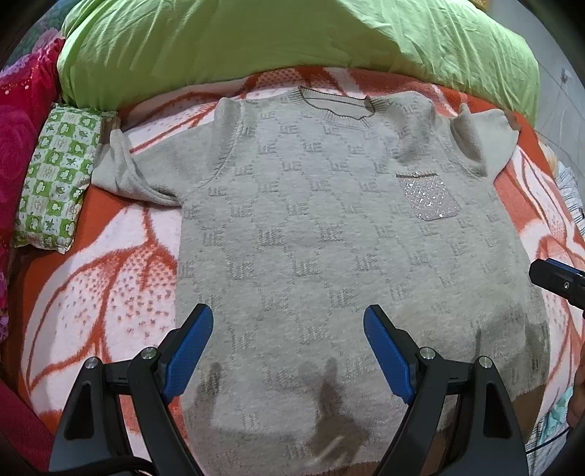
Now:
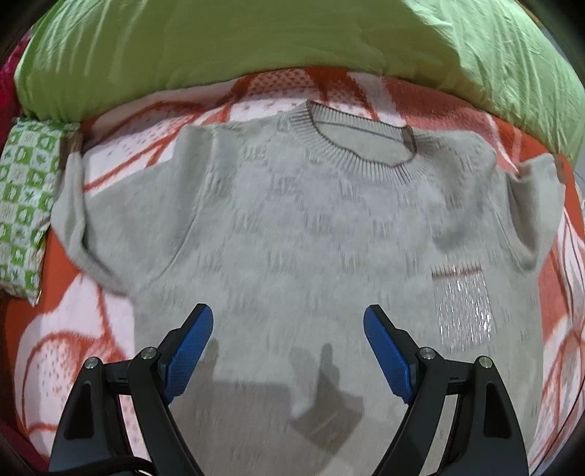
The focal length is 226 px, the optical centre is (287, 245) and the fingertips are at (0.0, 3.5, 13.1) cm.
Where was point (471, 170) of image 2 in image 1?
[412, 113]
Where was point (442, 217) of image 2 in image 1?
[398, 144]
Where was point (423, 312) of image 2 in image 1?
[395, 195]
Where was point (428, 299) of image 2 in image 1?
[396, 187]
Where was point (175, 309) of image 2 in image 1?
[220, 197]
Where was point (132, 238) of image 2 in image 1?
[183, 167]
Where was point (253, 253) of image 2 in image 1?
[273, 163]
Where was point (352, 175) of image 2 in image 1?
[331, 122]
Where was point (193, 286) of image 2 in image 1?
[233, 184]
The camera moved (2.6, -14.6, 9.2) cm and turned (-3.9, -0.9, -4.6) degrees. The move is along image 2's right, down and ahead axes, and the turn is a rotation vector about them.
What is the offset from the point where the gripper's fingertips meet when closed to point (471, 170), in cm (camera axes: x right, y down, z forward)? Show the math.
Match in image 1: (412, 113)
Lens distortion: too large to triangulate
Estimated depth ~ 19.9 cm
Right of the camera ~ 22.7 cm
Down from the camera ~ -9.2 cm
Offset = (right, down, depth) - fingertips = (22.7, -9.2, 19.9) - (0.0, 3.5, 13.1) = (22.7, -12.7, 6.8) cm
Is that point where the fingertips would close? no
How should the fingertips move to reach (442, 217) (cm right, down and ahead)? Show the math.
Match in image 1: (398, 144)
Lens distortion: too large to triangulate
Estimated depth ~ 21.8 cm
Right of the camera ~ 18.2 cm
Down from the camera ~ -3.2 cm
Offset = (right, down, depth) - fingertips = (18.2, -3.2, 21.8) - (0.0, 3.5, 13.1) = (18.2, -6.7, 8.7) cm
Is that point where the fingertips would close? no
